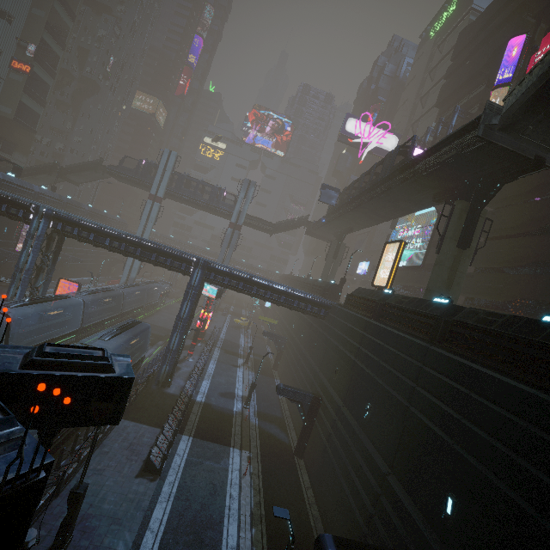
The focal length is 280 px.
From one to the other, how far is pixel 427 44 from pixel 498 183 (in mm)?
73950

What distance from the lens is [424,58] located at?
65125mm

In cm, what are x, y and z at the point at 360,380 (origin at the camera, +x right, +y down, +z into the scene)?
(526, 648, 1692)

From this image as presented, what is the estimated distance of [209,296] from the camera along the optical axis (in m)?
32.4

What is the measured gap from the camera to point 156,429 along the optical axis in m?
19.1

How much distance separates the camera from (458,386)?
10188 mm

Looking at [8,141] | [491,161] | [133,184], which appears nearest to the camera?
[491,161]

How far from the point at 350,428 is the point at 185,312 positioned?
58.8 ft

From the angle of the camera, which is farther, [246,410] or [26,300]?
[246,410]

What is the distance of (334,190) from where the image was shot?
38.1m

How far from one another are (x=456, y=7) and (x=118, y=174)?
248 feet

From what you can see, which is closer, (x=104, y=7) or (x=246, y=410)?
(x=246, y=410)

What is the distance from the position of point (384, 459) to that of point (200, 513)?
31.7ft

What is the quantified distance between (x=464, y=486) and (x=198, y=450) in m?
15.5

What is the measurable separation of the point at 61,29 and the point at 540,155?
7779 centimetres

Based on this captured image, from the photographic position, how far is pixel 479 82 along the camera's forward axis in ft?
114

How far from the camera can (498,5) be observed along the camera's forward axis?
3472cm

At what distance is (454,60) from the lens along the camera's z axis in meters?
42.1

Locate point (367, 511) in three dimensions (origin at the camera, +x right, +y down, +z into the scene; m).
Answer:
(4.22, 10.81, 12.55)

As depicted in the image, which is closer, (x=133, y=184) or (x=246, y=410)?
(x=246, y=410)

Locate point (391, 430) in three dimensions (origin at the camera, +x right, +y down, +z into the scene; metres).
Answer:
(5.54, 7.38, 13.08)

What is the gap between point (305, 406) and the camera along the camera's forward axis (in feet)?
68.9

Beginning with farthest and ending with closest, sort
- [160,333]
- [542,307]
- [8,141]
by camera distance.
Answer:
[8,141] → [160,333] → [542,307]
